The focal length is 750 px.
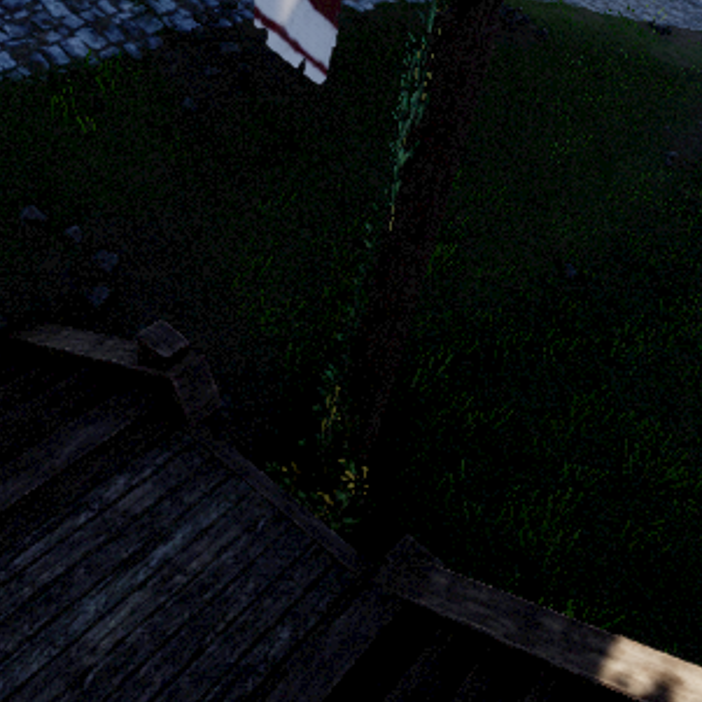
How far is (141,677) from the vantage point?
5039 mm

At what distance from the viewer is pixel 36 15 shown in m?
10.4

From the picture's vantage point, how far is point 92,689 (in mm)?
4938

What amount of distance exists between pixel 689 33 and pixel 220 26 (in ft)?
51.8

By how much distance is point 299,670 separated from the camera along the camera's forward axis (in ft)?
16.7

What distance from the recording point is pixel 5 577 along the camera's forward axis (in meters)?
5.35

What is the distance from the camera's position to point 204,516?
5.95 meters

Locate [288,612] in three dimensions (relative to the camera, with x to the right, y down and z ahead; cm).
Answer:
(-48, 192, 553)

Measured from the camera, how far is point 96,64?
10181 millimetres

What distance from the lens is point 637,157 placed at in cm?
1569

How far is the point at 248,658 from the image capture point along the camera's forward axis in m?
5.25

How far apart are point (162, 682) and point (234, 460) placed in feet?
6.05

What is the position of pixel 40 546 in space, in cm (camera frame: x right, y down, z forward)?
(-233, 146, 555)

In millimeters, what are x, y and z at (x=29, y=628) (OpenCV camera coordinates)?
(-2234, 1906, 5131)
